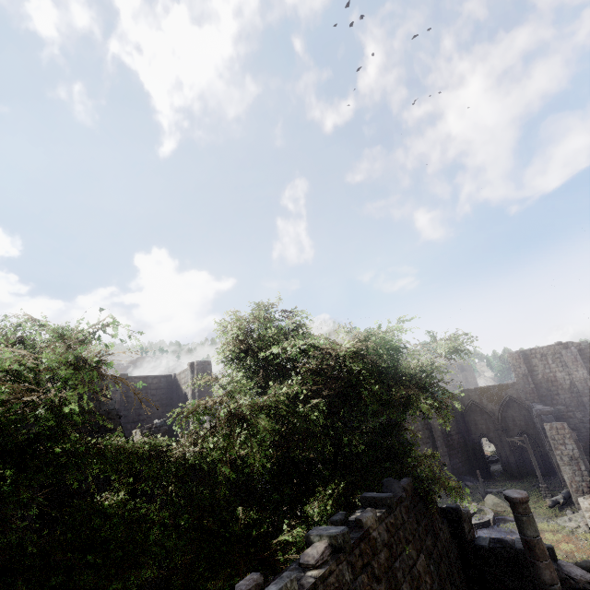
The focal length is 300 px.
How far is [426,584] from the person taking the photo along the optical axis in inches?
293

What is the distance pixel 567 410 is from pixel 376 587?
29.7 metres

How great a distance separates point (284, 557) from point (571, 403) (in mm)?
40595

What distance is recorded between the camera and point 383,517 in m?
7.00

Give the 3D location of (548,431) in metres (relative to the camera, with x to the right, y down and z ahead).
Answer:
(18.74, 10.10, 21.77)

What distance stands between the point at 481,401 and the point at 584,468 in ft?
54.1

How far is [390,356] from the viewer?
973 centimetres

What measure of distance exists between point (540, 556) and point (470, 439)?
33.8 m

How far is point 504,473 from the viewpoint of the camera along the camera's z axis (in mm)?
33469

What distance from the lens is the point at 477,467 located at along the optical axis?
34.9 m

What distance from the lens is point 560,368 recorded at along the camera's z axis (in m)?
33.7

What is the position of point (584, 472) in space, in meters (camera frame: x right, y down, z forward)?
(19.90, 12.22, 20.31)

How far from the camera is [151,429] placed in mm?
15102

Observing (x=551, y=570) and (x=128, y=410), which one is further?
(x=128, y=410)

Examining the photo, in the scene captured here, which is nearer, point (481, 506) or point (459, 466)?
point (481, 506)

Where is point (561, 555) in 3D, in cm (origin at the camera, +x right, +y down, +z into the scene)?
(1416, 1381, 1565)

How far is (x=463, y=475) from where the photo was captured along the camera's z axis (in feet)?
112

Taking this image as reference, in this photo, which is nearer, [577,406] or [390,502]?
[390,502]

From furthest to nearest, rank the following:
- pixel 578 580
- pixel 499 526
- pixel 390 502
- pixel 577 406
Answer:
pixel 577 406 → pixel 499 526 → pixel 578 580 → pixel 390 502

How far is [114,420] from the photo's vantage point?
14.6 m

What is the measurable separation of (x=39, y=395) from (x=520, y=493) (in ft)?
39.0

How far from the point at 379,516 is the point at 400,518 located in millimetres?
1204

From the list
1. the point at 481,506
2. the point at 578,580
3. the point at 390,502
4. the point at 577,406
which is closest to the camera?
the point at 390,502
